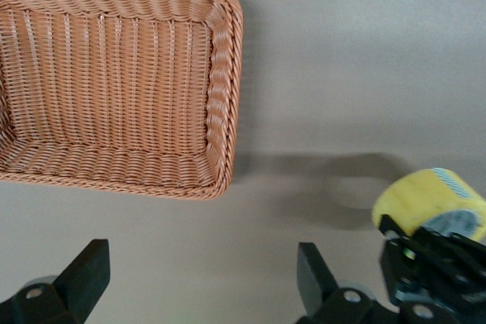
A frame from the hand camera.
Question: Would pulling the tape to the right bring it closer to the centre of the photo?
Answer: No

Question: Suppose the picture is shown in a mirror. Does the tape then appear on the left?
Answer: Yes

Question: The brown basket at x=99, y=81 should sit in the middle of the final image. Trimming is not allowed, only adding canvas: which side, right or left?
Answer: Left

